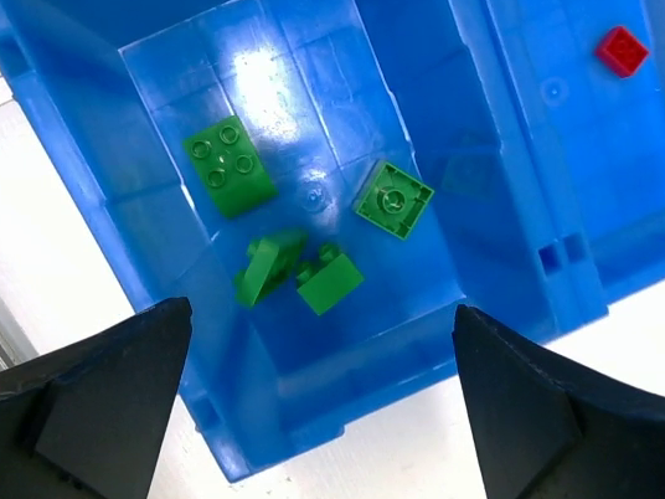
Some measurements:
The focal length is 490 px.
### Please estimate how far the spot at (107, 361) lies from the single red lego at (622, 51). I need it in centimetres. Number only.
30.1

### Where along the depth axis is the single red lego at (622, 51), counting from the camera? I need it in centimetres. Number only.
27.0

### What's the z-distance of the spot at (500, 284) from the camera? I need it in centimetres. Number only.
22.9

